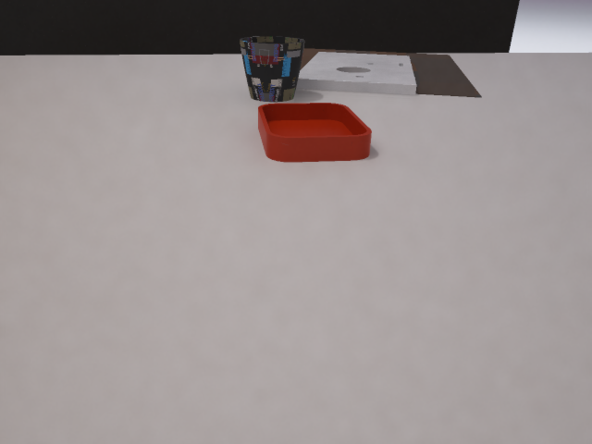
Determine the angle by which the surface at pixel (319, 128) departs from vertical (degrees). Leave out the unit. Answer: 90
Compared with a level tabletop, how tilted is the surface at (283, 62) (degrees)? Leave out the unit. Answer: 81
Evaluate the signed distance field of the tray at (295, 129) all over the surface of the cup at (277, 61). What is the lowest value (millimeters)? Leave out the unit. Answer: 71
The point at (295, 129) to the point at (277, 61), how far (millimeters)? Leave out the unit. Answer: 103
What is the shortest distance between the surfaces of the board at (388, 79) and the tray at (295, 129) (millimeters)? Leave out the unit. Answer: 126
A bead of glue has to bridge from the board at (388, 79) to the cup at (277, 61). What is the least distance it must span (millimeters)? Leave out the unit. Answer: 23
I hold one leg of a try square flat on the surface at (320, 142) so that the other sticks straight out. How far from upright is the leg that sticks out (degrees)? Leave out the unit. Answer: 90
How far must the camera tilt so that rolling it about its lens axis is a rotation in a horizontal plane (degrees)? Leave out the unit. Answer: 64
